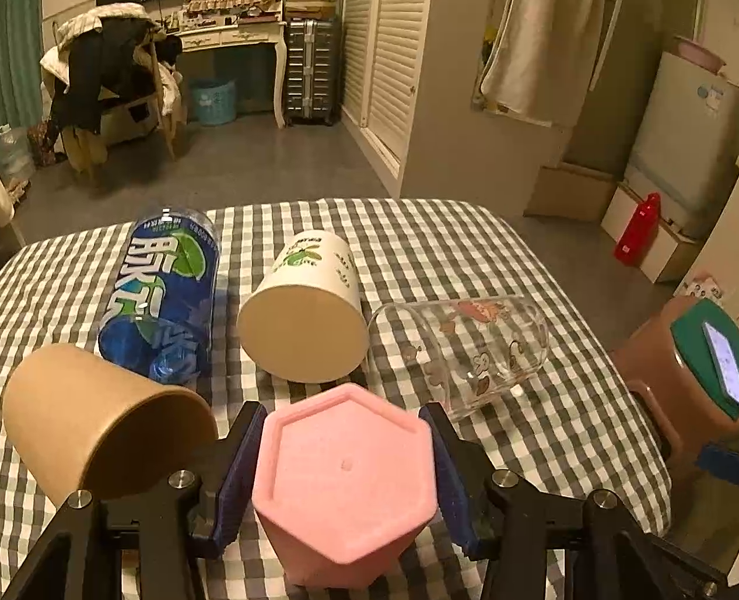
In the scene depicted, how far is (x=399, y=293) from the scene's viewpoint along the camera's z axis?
276 millimetres

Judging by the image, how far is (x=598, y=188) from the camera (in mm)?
1488

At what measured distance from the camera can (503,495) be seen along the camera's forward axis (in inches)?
2.65

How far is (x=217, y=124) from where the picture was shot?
2043 mm

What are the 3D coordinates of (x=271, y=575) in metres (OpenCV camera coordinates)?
(-0.043, 0.127, 0.125)

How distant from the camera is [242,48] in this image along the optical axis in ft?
5.974

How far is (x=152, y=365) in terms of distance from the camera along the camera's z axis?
0.161m

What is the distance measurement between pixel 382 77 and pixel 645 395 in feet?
5.457

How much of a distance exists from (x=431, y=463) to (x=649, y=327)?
551mm

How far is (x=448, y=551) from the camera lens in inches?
5.68

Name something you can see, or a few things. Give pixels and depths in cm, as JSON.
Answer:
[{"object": "pink cup", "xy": [346, 480], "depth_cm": 8.2}]

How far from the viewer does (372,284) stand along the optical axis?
0.280 m

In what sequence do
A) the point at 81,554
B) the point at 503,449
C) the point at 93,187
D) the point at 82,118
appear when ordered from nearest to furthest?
the point at 81,554
the point at 503,449
the point at 82,118
the point at 93,187

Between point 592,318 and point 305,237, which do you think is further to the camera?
point 592,318

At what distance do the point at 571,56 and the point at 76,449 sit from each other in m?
1.547

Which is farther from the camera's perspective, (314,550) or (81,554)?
(314,550)

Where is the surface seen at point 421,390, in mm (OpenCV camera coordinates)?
(33, 56, 216)

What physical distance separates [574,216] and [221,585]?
1.939 meters
